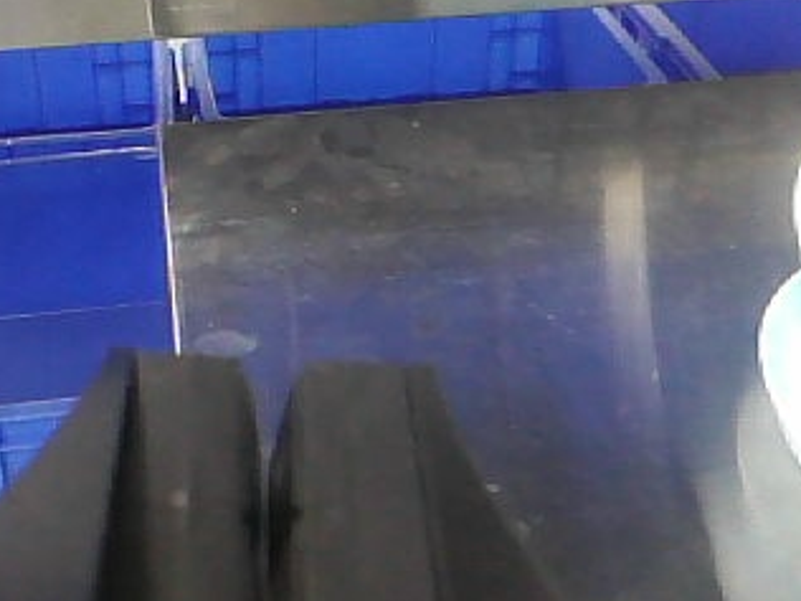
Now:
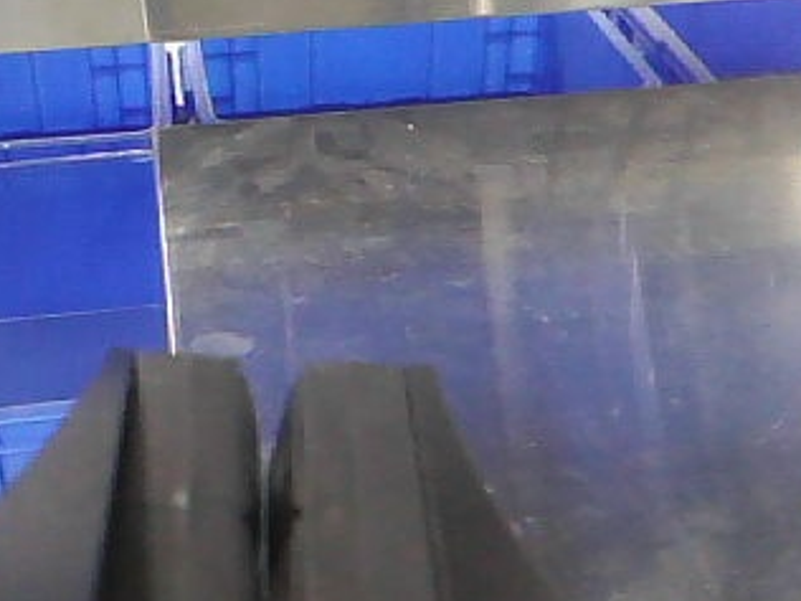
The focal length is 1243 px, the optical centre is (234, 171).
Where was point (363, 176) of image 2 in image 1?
[368, 173]
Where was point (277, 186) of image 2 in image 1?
[282, 183]
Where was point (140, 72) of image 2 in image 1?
[144, 68]
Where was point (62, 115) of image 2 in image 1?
[64, 112]
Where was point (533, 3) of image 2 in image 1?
[540, 0]
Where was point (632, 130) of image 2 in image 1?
[638, 127]
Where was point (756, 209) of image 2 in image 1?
[762, 207]
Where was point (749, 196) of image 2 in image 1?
[755, 194]
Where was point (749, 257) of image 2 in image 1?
[755, 255]
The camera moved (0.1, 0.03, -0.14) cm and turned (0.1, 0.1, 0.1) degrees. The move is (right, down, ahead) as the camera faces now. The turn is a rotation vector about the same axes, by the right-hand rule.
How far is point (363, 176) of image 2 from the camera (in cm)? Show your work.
In image 1: (368, 173)
Lens distortion: small
With the camera's turn undone = (368, 173) rotated by (-0.1, -0.1, -0.1) degrees = (366, 175)
Disparity in x = 366 - 363 = 3 px, too small to triangulate
Estimated depth ≈ 55.1 cm
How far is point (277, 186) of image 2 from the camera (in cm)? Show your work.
In image 1: (282, 183)
Lens distortion: small
With the camera's turn undone = (282, 183) rotated by (-0.1, -0.1, -0.1) degrees = (280, 185)
Disparity in x = 280 - 277 = 3 px, too small to triangulate
Estimated depth ≈ 54.9 cm
